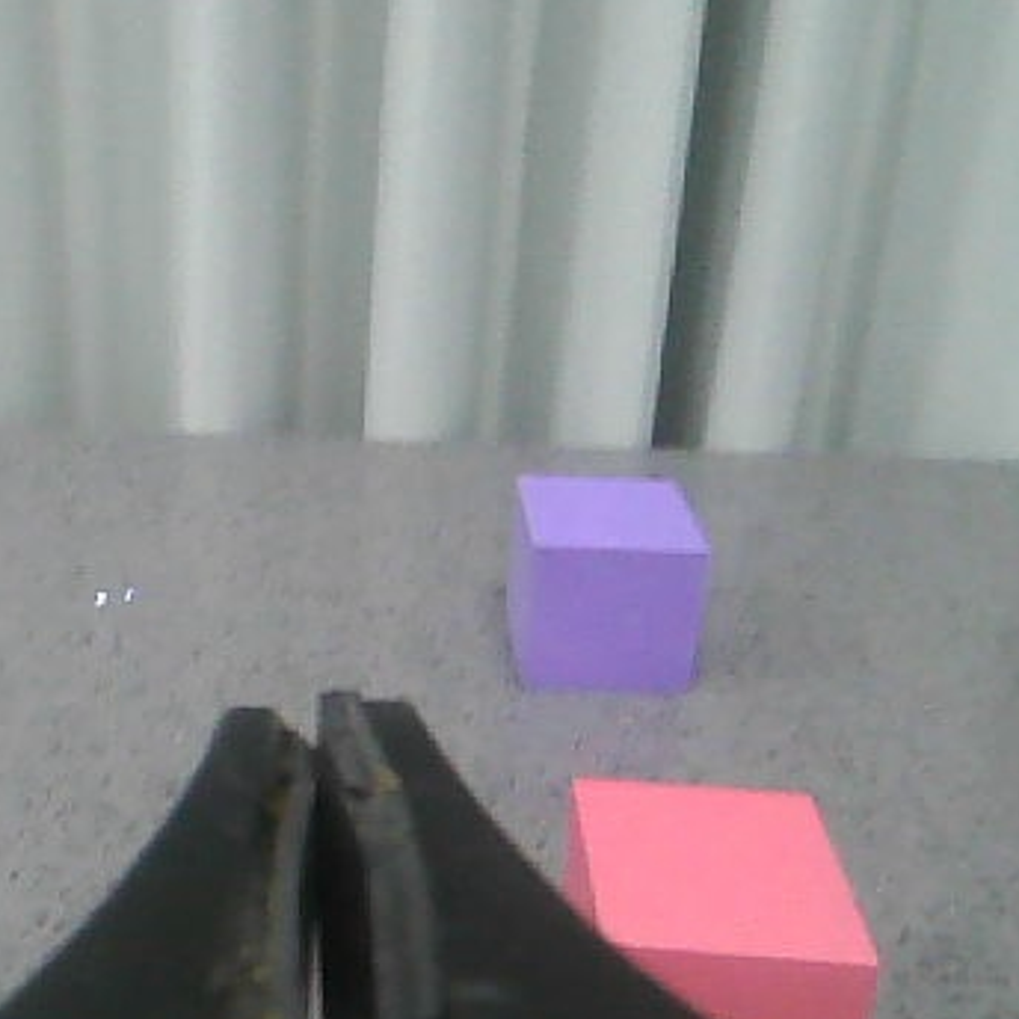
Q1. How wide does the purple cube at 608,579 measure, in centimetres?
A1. Approximately 7.1 cm

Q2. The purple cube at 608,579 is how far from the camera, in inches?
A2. Approximately 20.0 in

